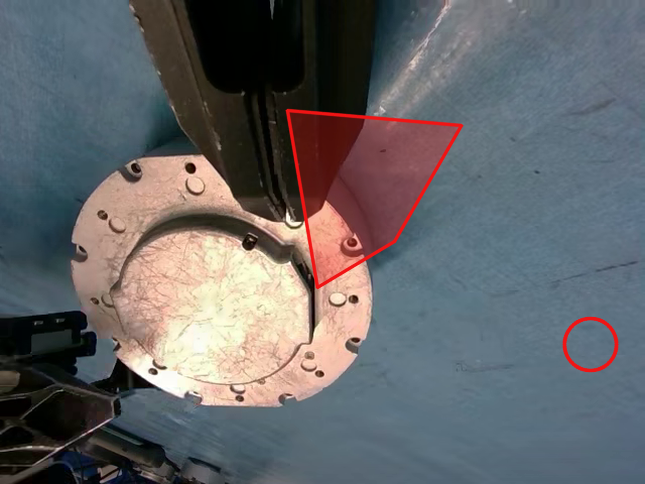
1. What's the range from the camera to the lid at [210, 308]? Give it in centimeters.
12.3 centimetres
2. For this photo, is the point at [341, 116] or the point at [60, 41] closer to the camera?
the point at [341, 116]
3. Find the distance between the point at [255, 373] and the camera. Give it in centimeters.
13.4 centimetres
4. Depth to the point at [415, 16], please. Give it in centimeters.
8.8 centimetres
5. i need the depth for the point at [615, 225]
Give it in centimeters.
11.1 centimetres
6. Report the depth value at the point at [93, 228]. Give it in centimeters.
12.2 centimetres
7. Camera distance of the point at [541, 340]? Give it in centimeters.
16.1 centimetres
